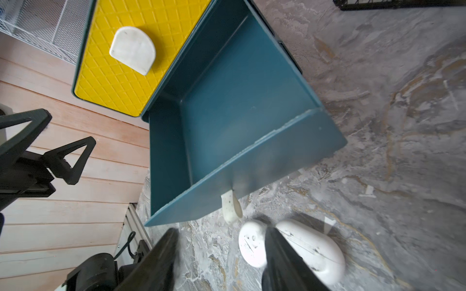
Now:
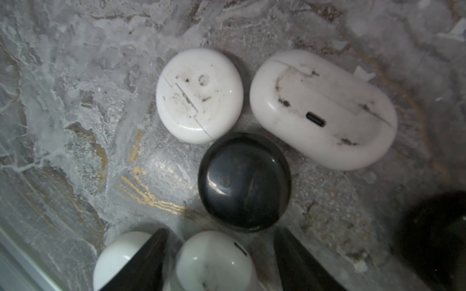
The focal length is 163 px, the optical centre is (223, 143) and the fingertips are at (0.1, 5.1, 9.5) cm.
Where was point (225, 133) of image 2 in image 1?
[266, 263]
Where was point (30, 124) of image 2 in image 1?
[196, 255]
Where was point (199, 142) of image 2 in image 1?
[258, 267]
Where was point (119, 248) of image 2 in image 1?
out of view
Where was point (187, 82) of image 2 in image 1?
[248, 238]
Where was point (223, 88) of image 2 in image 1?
[261, 241]
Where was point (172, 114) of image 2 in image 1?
[245, 253]
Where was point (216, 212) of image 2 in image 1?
out of view
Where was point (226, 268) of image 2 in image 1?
out of view
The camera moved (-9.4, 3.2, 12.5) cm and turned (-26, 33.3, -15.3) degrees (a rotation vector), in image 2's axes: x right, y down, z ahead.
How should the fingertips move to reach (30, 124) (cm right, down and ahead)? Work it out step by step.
Same point in image 1: (196, 255)
Lens distortion: small, but non-square pixels can throw off triangulation
Depth by eye: about 13.2 cm
Right of the camera: about -15.7 cm
Down from the camera: about -1.4 cm
Offset = (right, down, depth) - fingertips = (-15.7, -1.4, 13.2) - (0.1, 5.1, 9.5) = (-15.8, -6.5, 3.7) cm
Between the fingers? no
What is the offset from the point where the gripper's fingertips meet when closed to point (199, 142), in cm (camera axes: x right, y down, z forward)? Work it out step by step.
Same point in image 1: (258, 267)
Lens distortion: small
Corrected for the turn = (258, 267) rotated by (26, -33.3, 15.3) degrees = (140, 172)
Shift in x = 140 - 199 = -59 px
Pixels from centre = 140 - 223 = -83 px
Depth = (focal length * move right - pixels from centre * move ahead) / shift = (163 * (-9.4) - (-83) * 12.5) / (-59) = (-1532.2 - (-1037.5)) / (-59) = -494.7 / (-59) = 8.4 cm
Right of the camera = (x - centre x) * depth / focal length = (199 - 223) * 8.4 / 163 = -1.2 cm
Down from the camera = (y - centre y) * depth / focal length = (142 - 143) * 8.4 / 163 = -0.1 cm
Offset = (right, down, depth) - fingertips = (-1.2, -0.1, 8.4) - (0.1, 5.1, 9.5) = (-1.3, -5.2, -1.1) cm
Between the fingers? no
